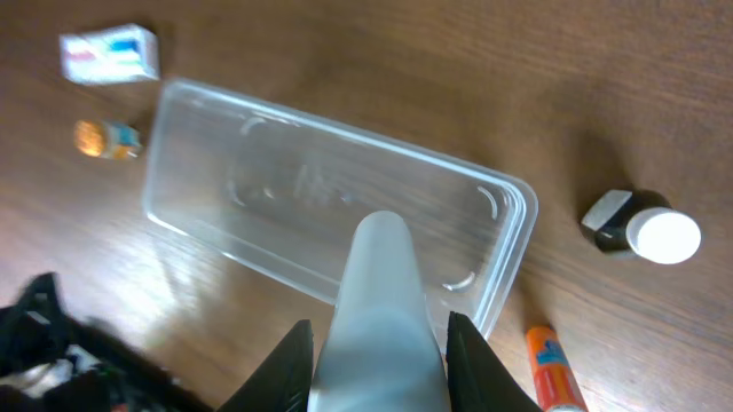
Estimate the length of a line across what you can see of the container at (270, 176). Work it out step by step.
Physical span ≈ 18.5 cm
Edge pixels: (303, 292), (357, 129)
Span in pixels = √((357 - 303)² + (292 - 129)²) = 172 px
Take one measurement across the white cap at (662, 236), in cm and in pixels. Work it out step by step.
Physical span ≈ 3.0 cm
Edge pixels: (653, 261), (673, 210)
Span in pixels = √((673 - 653)² + (261 - 210)²) = 55 px
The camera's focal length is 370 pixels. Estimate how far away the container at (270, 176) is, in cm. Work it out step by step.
Depth = focal length × physical span / span in pixels = 370 × 18.5 / 172 = 39.8 cm
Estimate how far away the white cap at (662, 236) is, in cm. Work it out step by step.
Depth = focal length × physical span / span in pixels = 370 × 3.0 / 55 = 20.2 cm
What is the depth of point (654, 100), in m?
0.294
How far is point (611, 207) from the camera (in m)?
0.268
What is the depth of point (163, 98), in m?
0.329
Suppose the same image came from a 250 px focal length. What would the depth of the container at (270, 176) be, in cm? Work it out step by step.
Depth = focal length × physical span / span in pixels = 250 × 18.5 / 172 = 26.9 cm
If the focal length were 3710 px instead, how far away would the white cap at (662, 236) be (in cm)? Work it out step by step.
Depth = focal length × physical span / span in pixels = 3710 × 3.0 / 55 = 202.4 cm
